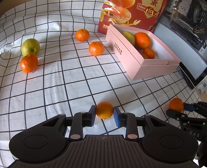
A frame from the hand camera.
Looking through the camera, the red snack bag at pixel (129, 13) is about 27 cm away.
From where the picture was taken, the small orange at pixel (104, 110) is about 14 cm away.
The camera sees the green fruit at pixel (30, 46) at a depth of 18 cm.
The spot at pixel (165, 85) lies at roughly 25 cm from the camera.
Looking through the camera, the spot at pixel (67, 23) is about 27 cm away.
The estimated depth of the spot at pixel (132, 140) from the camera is 6 cm.
